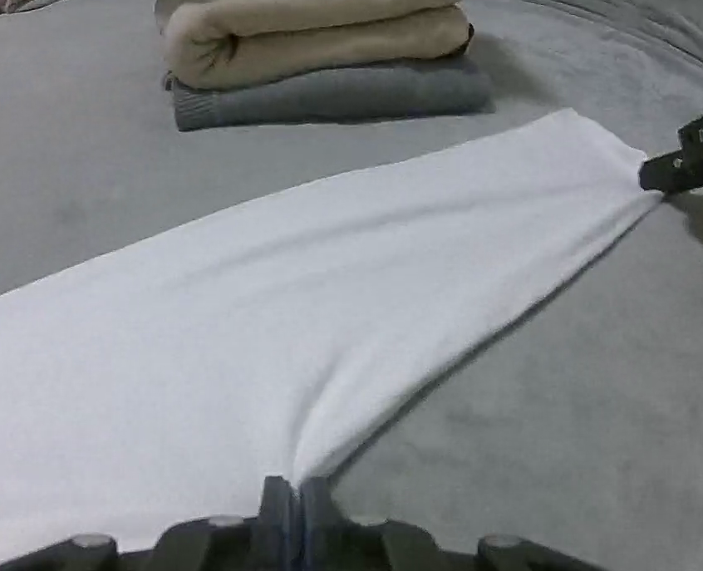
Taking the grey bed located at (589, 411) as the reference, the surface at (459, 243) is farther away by 74 mm.
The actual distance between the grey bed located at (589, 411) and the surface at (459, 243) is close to 101 mm.
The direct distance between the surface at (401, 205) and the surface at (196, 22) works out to 166 mm.
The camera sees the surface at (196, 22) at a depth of 332 mm.
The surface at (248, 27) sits 345 mm from the camera.
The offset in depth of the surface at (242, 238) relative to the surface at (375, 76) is -112 mm.
